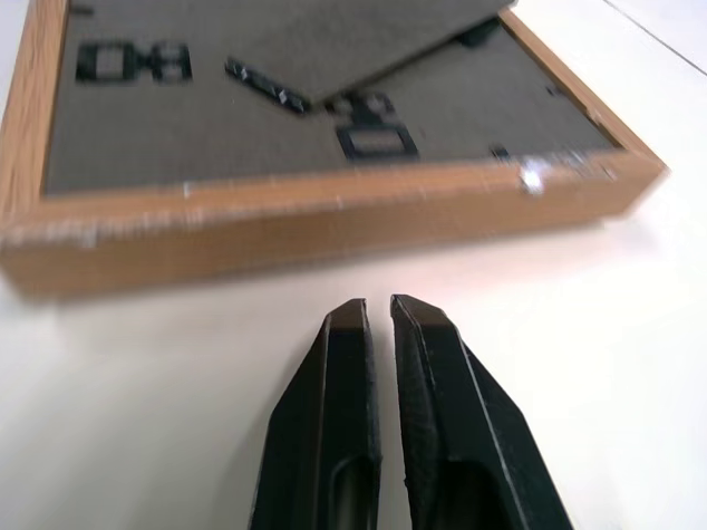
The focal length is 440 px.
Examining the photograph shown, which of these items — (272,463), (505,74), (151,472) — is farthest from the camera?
(505,74)

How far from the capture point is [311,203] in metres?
0.10

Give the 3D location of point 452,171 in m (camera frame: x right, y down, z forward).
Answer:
(0.026, -0.025, 0.115)

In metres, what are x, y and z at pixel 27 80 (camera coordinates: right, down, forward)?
(-0.084, -0.047, 0.111)

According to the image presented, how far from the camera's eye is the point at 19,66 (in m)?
0.12

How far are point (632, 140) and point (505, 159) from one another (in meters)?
0.05

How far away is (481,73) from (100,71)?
0.402 ft

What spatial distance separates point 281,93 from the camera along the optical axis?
12.2 centimetres

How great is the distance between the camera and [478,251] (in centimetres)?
13.7

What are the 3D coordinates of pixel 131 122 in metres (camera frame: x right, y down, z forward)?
(-0.054, -0.035, 0.106)

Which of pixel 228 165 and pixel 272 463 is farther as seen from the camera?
pixel 228 165

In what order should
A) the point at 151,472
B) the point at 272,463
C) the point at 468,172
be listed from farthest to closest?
the point at 468,172
the point at 151,472
the point at 272,463

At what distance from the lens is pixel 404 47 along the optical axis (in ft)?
0.49

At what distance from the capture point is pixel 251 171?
0.10 m

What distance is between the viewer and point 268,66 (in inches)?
5.14

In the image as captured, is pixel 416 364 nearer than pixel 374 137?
Yes

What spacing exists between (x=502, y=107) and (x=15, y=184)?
0.439 feet

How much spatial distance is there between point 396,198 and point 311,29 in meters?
0.08

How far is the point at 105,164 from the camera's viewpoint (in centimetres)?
9.5

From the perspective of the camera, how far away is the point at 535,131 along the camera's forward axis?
0.14 m

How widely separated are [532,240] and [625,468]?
0.231 feet

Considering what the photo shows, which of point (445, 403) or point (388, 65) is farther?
point (388, 65)
